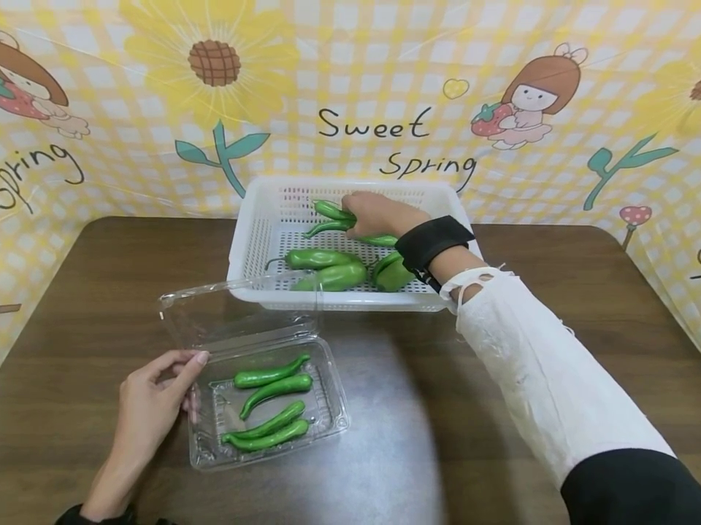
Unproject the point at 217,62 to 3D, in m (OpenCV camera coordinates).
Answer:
(-0.150, -0.252, 0.396)

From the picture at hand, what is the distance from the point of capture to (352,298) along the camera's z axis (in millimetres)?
430

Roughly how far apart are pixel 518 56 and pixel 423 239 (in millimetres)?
275

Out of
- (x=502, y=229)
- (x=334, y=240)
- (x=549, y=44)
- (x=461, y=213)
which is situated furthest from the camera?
(x=502, y=229)

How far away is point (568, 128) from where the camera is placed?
1.725 feet

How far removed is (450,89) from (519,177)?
0.234m

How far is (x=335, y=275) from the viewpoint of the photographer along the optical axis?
545 mm

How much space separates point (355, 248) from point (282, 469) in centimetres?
38.2

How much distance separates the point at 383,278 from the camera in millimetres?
561

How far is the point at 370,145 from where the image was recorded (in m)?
0.540

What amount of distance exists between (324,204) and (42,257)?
0.439 m

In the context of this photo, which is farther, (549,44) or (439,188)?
(439,188)

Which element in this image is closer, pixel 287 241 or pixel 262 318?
pixel 262 318

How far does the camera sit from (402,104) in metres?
0.476

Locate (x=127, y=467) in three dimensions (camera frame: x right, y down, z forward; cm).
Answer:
(-20.9, 21.4, 32.5)

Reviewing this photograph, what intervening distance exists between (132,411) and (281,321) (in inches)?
9.11

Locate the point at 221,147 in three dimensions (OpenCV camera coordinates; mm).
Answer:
(-185, -184, 504)

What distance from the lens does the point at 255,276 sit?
1.688ft

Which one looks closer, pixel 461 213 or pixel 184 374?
pixel 184 374

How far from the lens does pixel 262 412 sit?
17.96 inches

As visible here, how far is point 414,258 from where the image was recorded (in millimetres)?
405

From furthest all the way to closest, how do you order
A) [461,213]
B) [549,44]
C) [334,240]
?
[334,240] → [461,213] → [549,44]

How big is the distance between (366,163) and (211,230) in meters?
0.312
